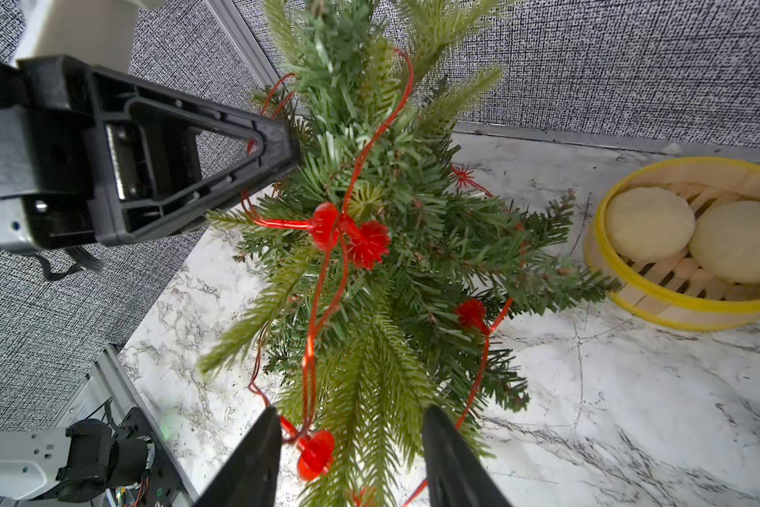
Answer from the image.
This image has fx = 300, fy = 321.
How far to go forward till I'm level with the steamer basket located at x=681, y=311? (Unit: cm)

17.3

State whether the steamer basket located at x=681, y=311 appears left or right of the gripper.

right

